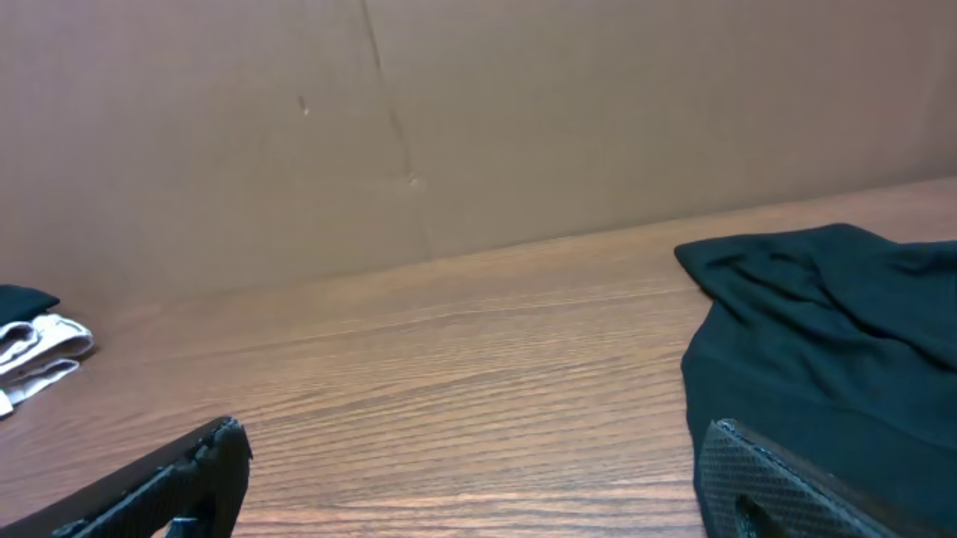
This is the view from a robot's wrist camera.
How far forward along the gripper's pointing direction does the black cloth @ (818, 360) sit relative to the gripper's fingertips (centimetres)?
20.8 cm
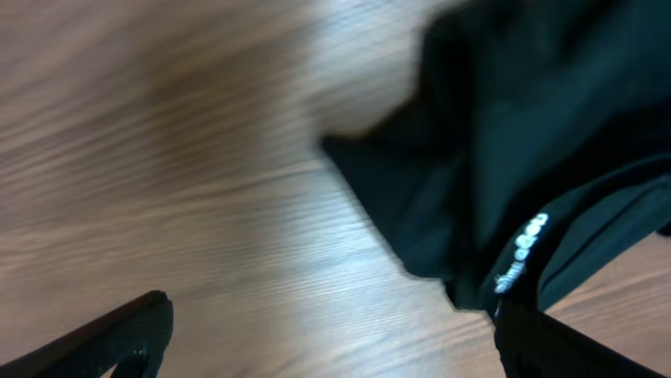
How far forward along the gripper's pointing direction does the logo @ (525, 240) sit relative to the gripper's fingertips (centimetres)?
8.1 cm
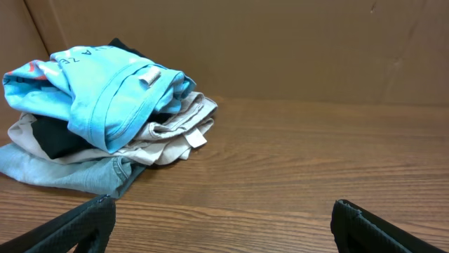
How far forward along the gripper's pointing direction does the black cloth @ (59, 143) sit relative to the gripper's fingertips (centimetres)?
17.7 cm
